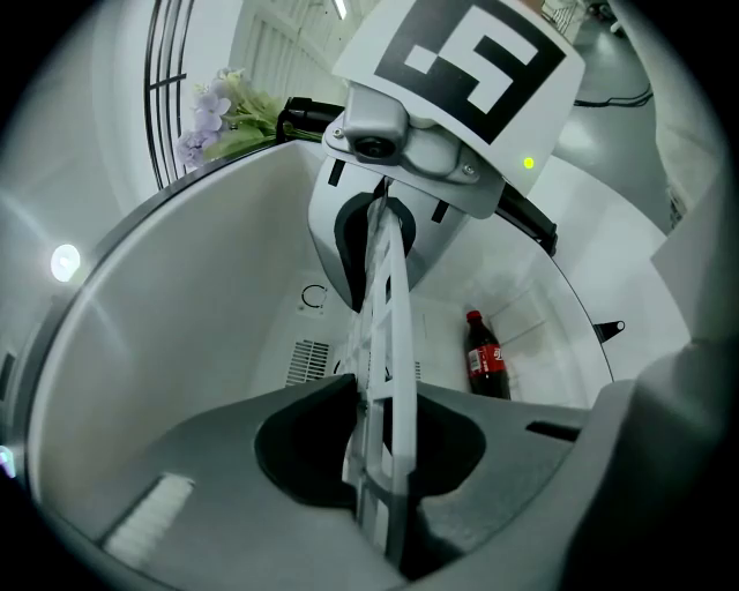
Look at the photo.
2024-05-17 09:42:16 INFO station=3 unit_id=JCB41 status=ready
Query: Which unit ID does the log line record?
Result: JCB41
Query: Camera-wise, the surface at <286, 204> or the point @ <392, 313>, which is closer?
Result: The point @ <392, 313>.
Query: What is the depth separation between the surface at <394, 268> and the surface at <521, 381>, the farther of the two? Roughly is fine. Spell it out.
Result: Five inches.
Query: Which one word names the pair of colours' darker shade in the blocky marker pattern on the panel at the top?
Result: Black
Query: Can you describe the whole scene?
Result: A fisheye view shows a gripper with dark pads in front of a white, hollow compartment, with a white slatted piece running down the middle. A dark bottle with a red cap and red label is inside on the right, and purple flowers with green leaves are at the upper left. A panel with a black-and-white marker sits at the top.
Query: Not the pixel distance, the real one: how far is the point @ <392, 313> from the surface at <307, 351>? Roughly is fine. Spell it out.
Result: Seven inches.
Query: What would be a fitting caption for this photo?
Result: A robotic gripper works in front of a white compartment holding a bottle with a red label.
